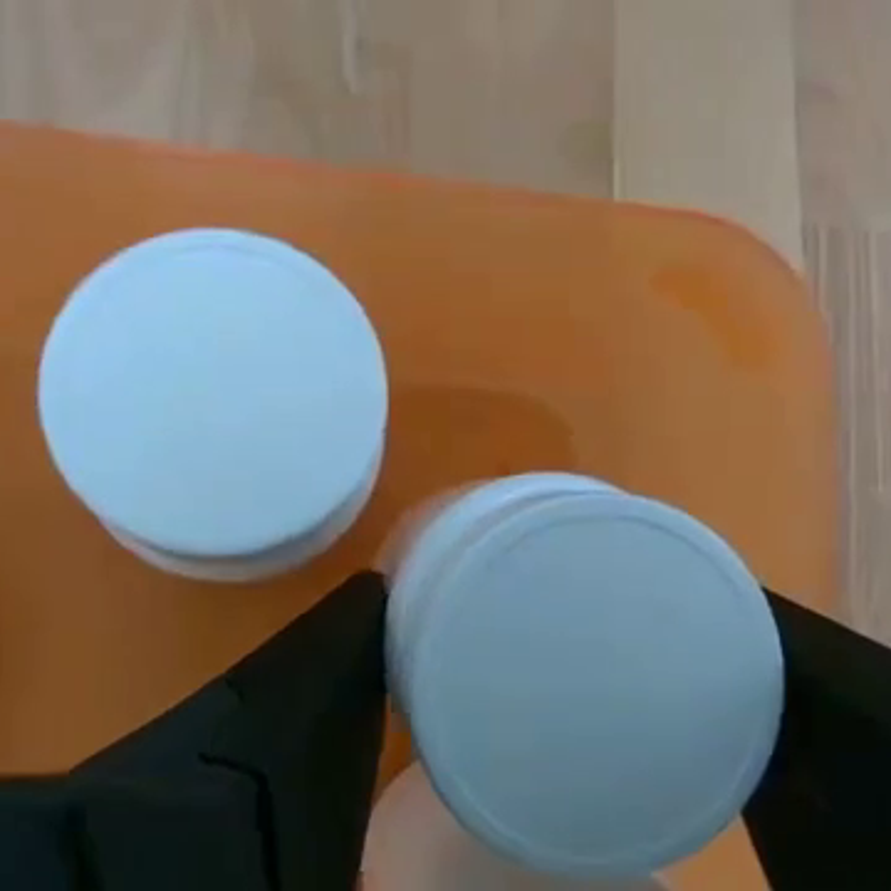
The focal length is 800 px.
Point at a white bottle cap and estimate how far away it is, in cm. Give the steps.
Location: (211, 372)
Edges: (40, 404), (384, 404)
Size in the image = 384 - 40 = 344 px
Physical size ≈ 3.3 cm
Depth = focal length × physical size / size in the image = 800 × 3.3 / 344 = 7.7 cm
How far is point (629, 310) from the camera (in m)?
0.163
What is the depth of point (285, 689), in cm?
7.2
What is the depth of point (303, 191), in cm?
15.3
